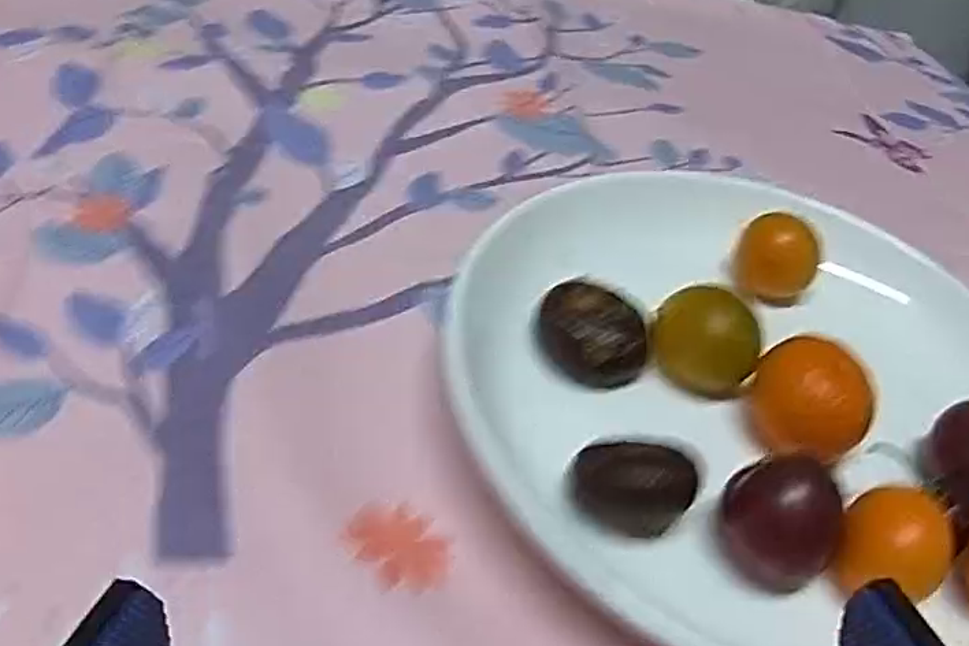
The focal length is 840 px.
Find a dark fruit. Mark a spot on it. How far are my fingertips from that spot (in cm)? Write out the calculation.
Where the fingertips would meet: at (500, 579), depth ≈ 13.1 cm
Dark fruit: at (631, 486), depth ≈ 23.3 cm
Ahead = object depth - fingertip depth = 23.3 - 13.1 = 10.2 cm
Right of the fingertips ≈ 3.7 cm
Down from the fingertips ≈ 0.1 cm
Total distance = √(ahead² + right² + down²) = √(10.2² + 3.7² + 0.1²) = 10.9 cm
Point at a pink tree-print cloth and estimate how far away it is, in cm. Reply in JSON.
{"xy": [60, 282], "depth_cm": 29.2}
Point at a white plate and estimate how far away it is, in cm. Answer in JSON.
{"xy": [927, 338], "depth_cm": 34.5}
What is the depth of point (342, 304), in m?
0.312
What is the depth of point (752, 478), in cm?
23.3
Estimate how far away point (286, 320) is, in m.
0.299
